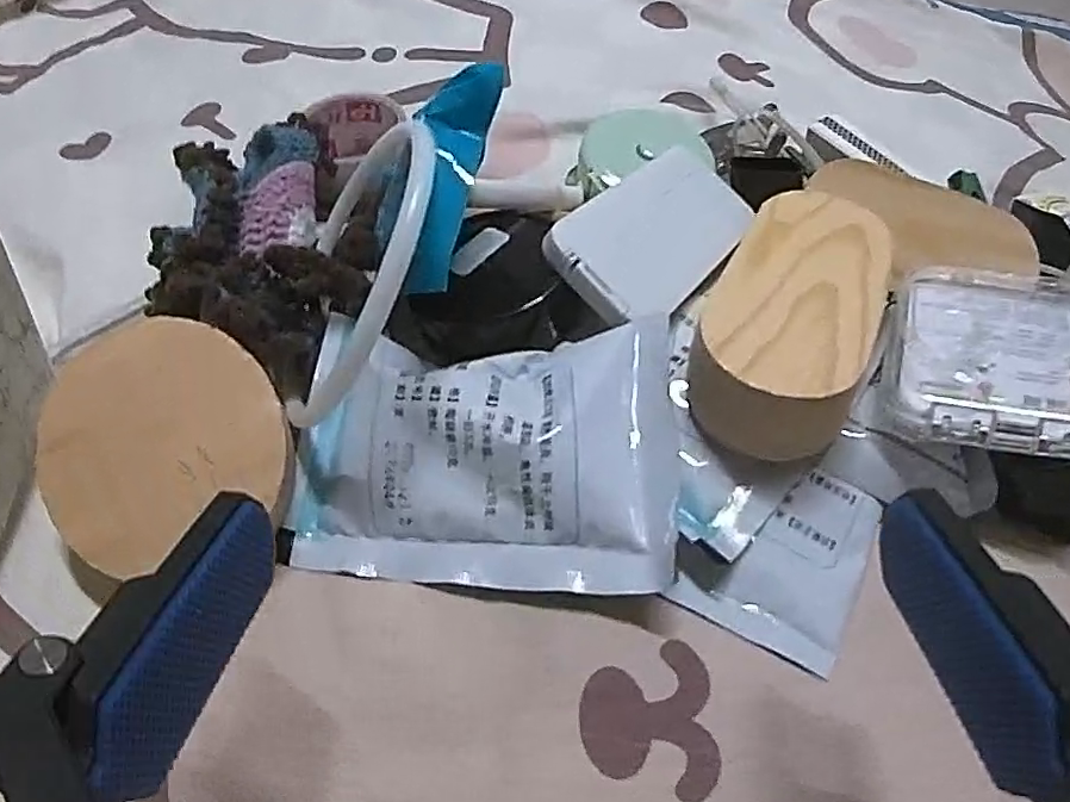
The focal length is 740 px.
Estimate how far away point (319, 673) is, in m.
0.137
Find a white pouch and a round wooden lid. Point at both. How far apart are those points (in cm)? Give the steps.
White pouch: pixel (530, 471), depth: about 15.9 cm
Round wooden lid: pixel (160, 417), depth: about 15.3 cm
Gap across the image: about 8.9 cm
Depth gap = 15.9 - 15.3 = 0.6 cm
Total distance = sqrt(gap across the image^2 + depth gap^2) = sqrt(8.9^2 + 0.6^2) = 8.9 cm
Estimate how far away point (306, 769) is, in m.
0.119
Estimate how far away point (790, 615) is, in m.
0.153
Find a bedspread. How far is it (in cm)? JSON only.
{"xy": [424, 799], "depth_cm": 11.8}
